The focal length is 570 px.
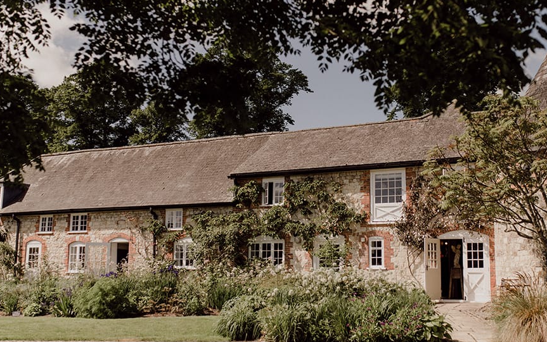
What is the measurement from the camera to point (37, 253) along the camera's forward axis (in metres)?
27.5

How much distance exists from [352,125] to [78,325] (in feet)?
44.4

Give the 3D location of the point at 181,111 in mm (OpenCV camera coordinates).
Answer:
(-1169, -766, 7388)

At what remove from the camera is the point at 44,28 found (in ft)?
29.1

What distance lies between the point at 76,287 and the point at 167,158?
34.0 ft

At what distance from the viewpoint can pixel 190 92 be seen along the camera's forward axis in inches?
287

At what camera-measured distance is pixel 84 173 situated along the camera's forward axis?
29.4 meters

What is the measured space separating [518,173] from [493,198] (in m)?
0.89

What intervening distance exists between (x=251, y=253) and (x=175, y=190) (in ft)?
15.5

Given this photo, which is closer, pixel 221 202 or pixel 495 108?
pixel 495 108

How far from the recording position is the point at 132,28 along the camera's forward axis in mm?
7690

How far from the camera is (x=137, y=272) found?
20.5 metres

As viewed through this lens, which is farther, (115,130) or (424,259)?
(115,130)

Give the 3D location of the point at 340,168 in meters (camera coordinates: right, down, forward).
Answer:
(2.51, -0.08, 21.17)

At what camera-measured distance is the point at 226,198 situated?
23.2 m

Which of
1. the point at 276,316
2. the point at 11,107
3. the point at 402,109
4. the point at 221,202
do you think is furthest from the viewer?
the point at 402,109

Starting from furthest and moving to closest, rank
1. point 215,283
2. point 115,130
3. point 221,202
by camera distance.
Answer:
point 115,130 > point 221,202 > point 215,283

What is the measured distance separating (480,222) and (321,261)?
19.8 ft

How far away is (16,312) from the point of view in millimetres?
18253

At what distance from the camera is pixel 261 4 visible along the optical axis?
24.3 feet

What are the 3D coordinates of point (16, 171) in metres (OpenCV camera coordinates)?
(-2.97, 0.00, 6.86)

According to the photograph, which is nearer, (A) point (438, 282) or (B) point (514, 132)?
(B) point (514, 132)

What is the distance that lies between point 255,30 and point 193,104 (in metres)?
1.27
